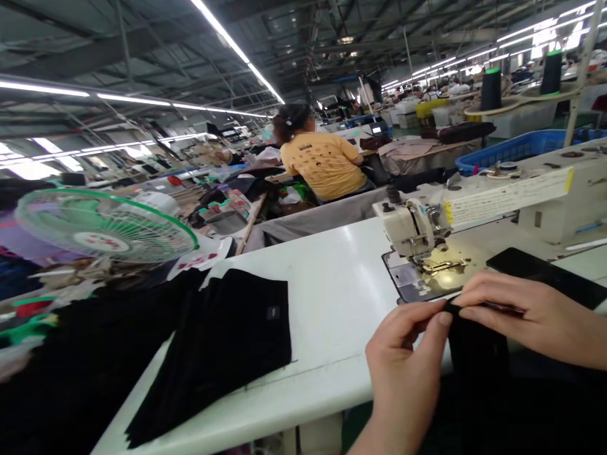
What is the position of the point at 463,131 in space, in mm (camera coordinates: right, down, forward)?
(1050, -877, 1247)

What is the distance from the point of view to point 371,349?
20.3 cm

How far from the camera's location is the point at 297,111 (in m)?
1.294

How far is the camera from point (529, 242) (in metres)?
0.351

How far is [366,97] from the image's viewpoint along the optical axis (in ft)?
6.030

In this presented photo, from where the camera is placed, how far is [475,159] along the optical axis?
982 millimetres

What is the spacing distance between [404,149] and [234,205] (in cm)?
110.8

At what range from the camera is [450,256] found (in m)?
0.422

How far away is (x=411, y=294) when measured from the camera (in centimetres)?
39.2

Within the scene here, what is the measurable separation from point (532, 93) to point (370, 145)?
1.427 meters

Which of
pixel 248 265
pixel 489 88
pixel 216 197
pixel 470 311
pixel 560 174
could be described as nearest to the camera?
pixel 470 311

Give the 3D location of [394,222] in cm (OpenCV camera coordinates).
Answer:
(12.9, -0.9, 31.2)

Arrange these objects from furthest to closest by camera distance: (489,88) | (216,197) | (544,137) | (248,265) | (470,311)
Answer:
(216,197) → (544,137) → (248,265) → (489,88) → (470,311)

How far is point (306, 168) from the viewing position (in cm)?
149.4

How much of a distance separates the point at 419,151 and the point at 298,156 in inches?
29.85

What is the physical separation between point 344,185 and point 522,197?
4.210 feet

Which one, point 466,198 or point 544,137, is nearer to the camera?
point 466,198

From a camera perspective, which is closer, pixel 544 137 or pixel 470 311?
pixel 470 311

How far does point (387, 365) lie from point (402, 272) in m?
0.297

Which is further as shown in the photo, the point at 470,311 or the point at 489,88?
the point at 489,88

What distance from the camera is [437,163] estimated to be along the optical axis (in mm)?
1334

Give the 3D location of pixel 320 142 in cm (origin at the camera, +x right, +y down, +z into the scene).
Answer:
(10.4, -66.8, 135.5)

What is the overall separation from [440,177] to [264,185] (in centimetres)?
115.9
